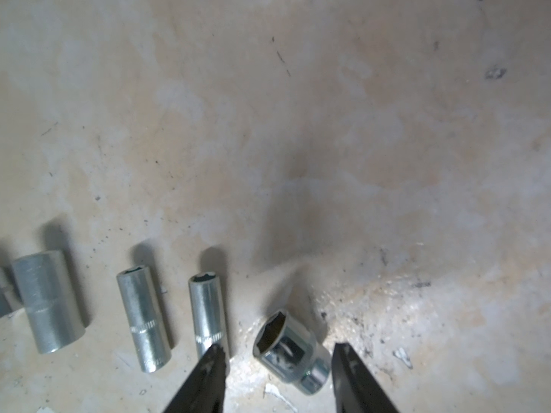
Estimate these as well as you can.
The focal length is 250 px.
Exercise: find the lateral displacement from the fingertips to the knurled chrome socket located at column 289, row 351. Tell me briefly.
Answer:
My estimate is 8 mm to the right.
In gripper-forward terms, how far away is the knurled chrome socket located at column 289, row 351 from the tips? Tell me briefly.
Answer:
Looks like 9 mm.
